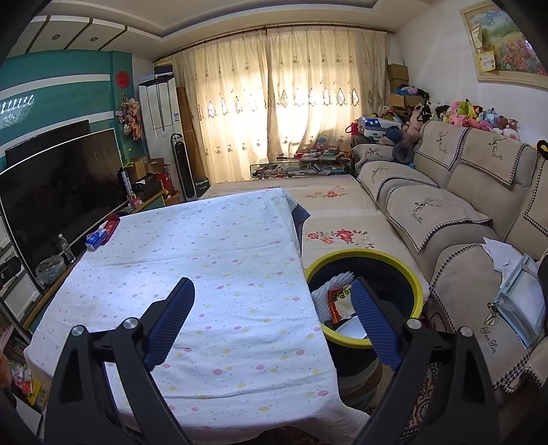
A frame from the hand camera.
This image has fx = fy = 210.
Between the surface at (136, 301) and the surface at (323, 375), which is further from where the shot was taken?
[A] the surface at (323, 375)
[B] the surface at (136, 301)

[B] the surface at (136, 301)

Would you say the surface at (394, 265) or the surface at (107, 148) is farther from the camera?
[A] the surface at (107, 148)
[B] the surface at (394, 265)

[A] the surface at (107, 148)

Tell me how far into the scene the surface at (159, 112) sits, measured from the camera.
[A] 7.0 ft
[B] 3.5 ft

[A] 7.0 ft

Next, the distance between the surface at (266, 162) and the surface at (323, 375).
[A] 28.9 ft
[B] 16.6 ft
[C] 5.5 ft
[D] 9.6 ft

[D] 9.6 ft

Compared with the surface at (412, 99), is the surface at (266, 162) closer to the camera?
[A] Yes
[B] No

[B] No

